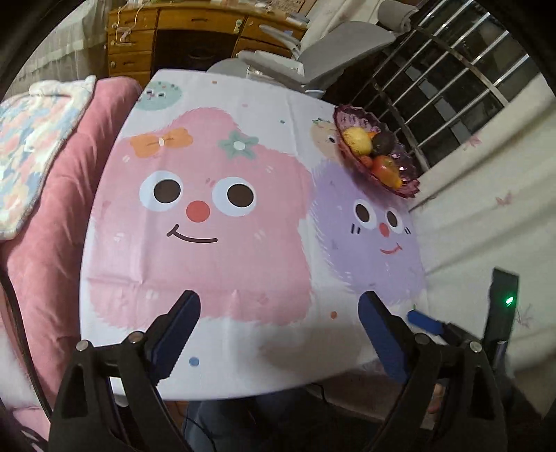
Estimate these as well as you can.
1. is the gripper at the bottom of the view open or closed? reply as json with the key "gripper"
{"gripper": "open"}
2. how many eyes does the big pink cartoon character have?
it has two eyes.
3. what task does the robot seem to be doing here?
unclear, maybe about to pick up fruit
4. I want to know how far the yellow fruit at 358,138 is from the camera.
37.7 cm.
